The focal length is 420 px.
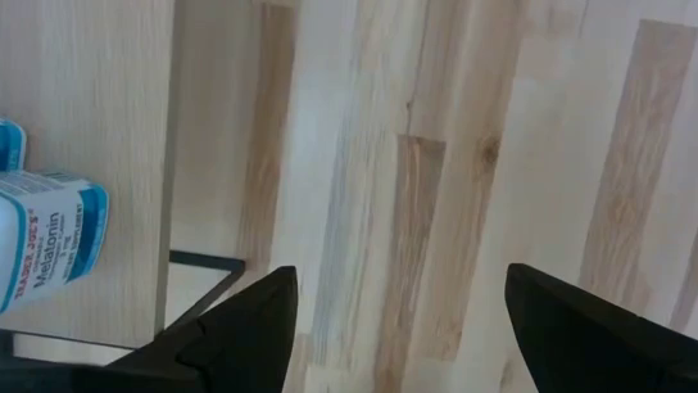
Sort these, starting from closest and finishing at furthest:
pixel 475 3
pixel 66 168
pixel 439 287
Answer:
1. pixel 66 168
2. pixel 475 3
3. pixel 439 287

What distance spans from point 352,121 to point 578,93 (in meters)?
0.184

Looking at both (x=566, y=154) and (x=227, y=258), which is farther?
(x=227, y=258)

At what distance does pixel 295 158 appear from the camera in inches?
13.81

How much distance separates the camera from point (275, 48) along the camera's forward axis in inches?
13.39

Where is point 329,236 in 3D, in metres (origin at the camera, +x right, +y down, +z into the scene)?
(-0.017, 0.035, 0.358)

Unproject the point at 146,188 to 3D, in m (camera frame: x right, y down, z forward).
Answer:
(-0.099, -0.004, 0.207)

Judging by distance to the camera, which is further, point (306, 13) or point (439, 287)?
point (439, 287)

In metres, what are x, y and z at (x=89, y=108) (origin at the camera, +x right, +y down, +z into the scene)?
(-0.125, -0.042, 0.204)

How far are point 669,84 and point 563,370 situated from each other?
1.147 feet

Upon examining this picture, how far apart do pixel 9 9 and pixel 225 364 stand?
22.4cm

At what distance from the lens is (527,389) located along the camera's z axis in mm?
366

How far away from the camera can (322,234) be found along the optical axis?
35.8cm

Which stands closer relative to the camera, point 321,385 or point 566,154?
point 566,154

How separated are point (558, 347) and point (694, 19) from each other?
370 mm

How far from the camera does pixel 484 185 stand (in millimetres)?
344

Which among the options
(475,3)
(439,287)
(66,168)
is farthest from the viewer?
(439,287)

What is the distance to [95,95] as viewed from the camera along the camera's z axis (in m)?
0.203

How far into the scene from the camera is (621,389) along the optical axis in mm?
63

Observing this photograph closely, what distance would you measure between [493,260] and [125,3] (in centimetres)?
31.1

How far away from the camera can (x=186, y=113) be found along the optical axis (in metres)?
0.351

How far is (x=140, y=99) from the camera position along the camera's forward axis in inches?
7.94

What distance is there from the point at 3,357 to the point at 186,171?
0.244 metres
